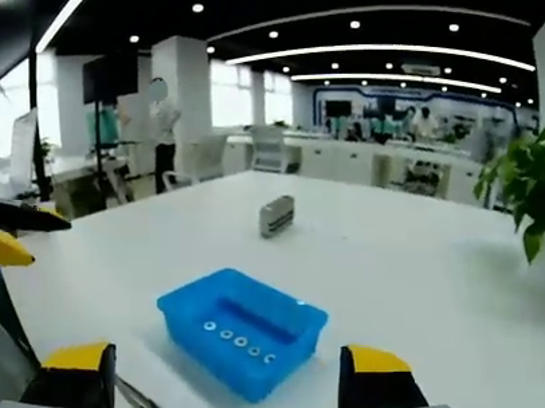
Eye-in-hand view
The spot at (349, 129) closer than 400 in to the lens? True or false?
True.
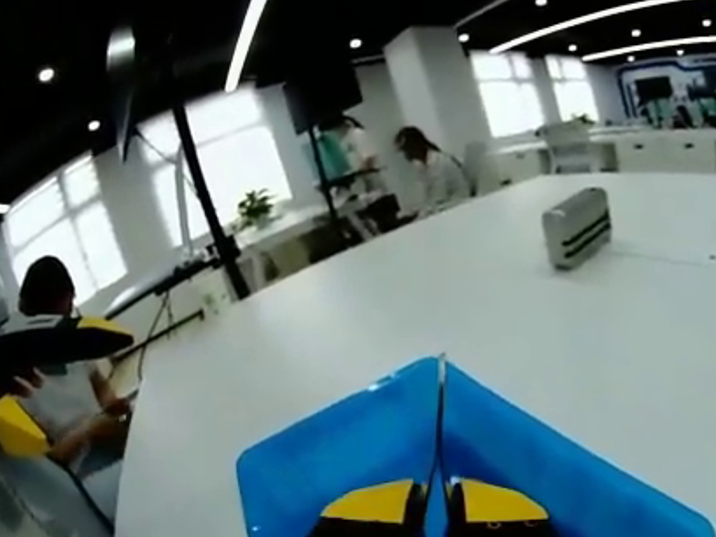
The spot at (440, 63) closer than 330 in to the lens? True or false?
True.
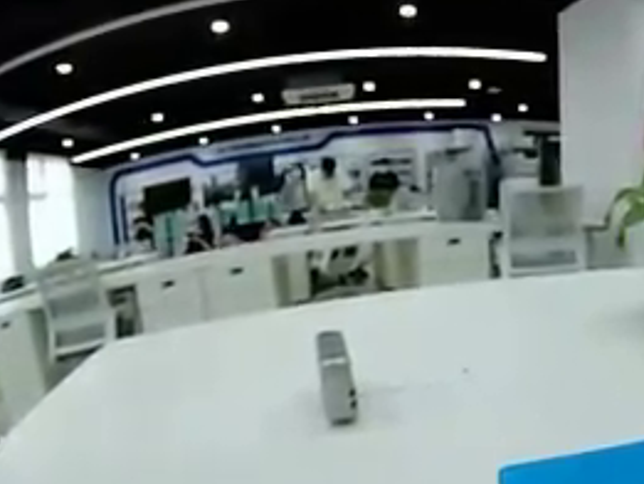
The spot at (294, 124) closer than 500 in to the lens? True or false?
True.
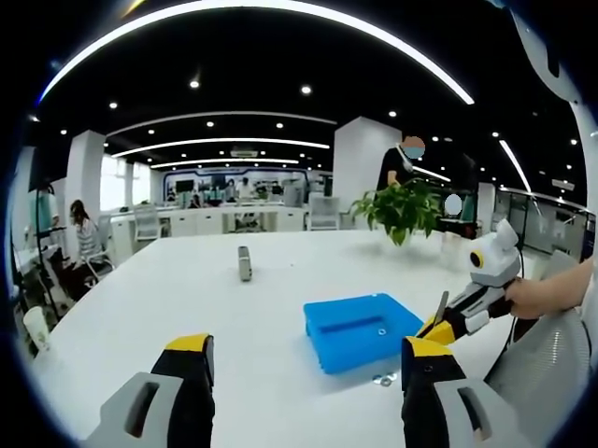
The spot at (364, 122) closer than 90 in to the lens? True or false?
False.
